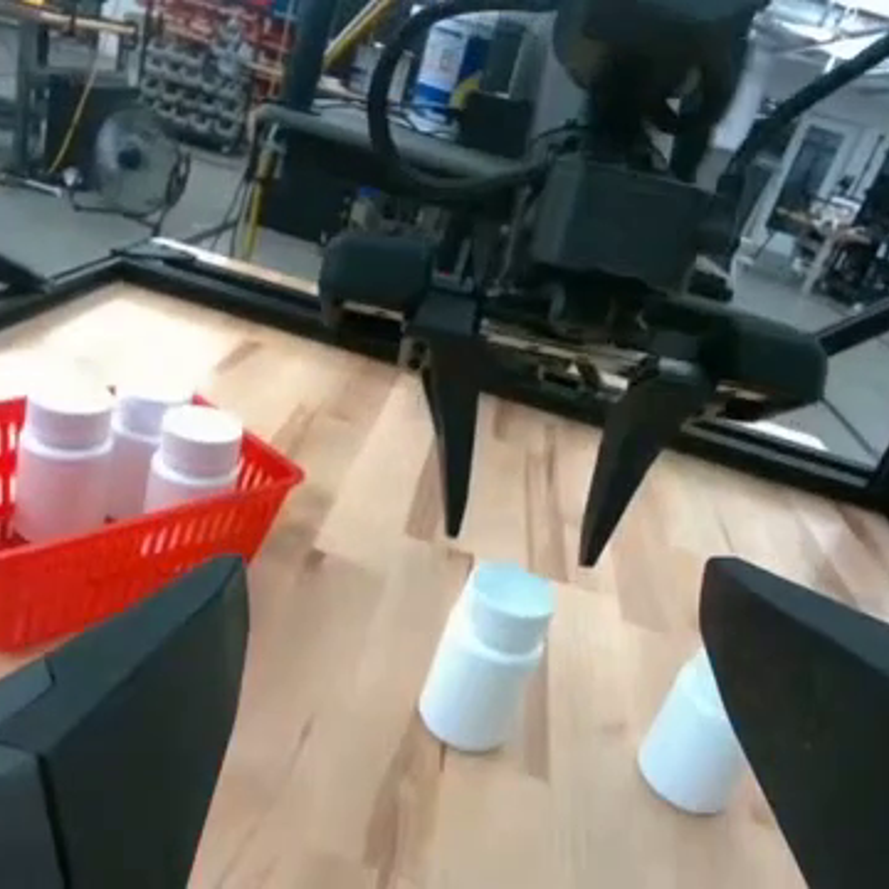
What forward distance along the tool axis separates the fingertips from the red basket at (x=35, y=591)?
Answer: 16.3 centimetres.
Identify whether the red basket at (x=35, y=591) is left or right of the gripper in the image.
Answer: Left.
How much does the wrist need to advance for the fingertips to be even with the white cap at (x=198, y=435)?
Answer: 23.3 centimetres.
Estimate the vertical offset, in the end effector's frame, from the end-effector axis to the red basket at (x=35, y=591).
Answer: 9.4 centimetres down.
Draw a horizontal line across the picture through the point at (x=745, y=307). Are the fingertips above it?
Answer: No.
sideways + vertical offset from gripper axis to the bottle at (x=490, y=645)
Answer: 2.1 centimetres to the right, then 11.8 centimetres down.
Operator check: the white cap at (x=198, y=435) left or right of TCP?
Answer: Left.
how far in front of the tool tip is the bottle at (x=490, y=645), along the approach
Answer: 16.5 centimetres.
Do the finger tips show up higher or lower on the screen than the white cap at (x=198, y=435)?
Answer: Lower.
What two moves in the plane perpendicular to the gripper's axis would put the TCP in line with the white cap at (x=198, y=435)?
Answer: 10.2 centimetres to the left, then 5.7 centimetres down.
